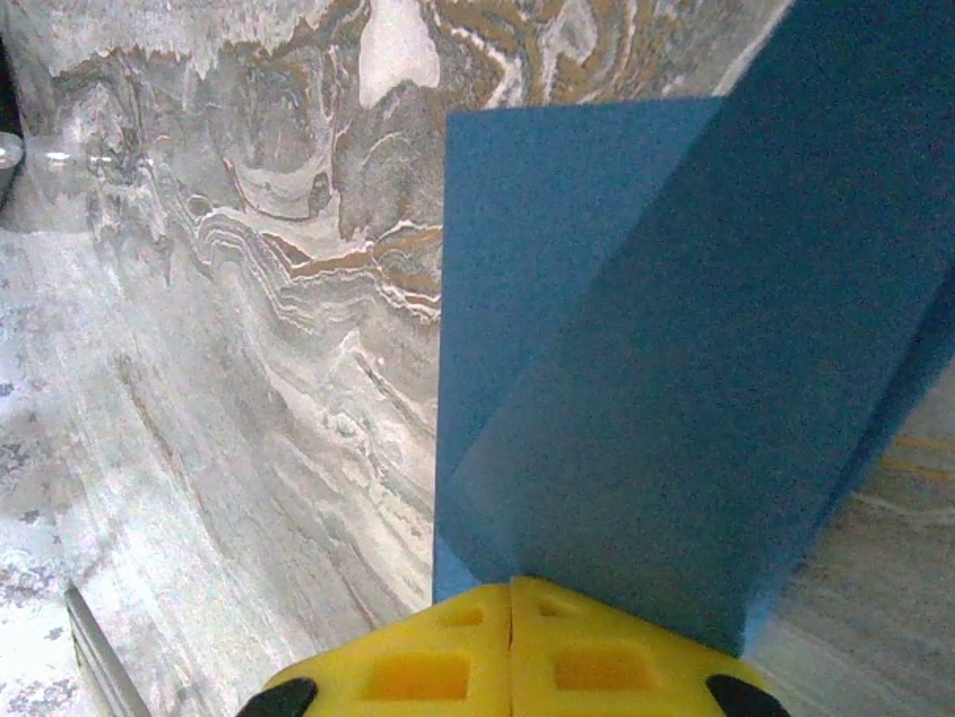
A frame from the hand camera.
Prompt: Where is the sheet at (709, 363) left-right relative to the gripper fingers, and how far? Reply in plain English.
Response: Roughly 2.1 cm to the right for the sheet at (709, 363).

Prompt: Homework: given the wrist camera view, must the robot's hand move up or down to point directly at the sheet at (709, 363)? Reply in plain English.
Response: Direction: up.

